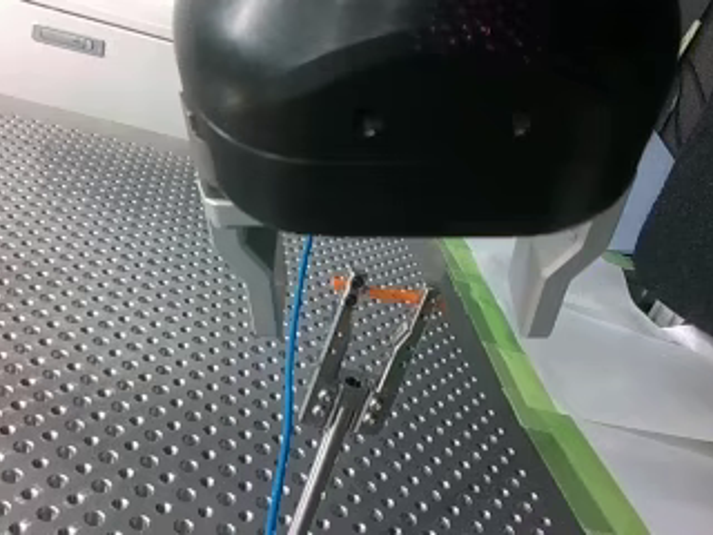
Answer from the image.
A straight line from the point at (417,500) to the orange strip near (384,295) would be 19.9 cm long.
The photo places the orange strip near (384,295) at a depth of 22.7 cm.
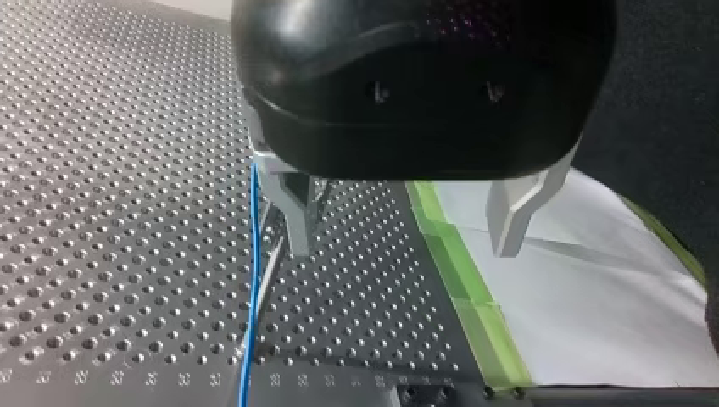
A straight line from the point at (516,262) to the point at (268,317) would be 30.5 cm long.
The photo places the point at (144,217) at a depth of 43.6 cm.
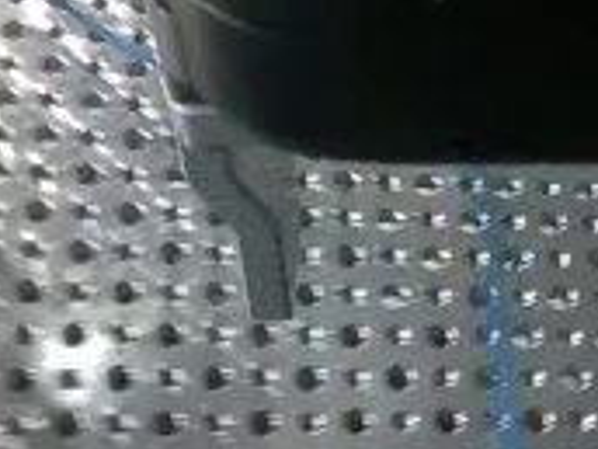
A straight line from the point at (481,321) to the point at (22,33) would be 18.8 cm long.
The photo places the point at (22,74) at a depth of 37.3 cm.
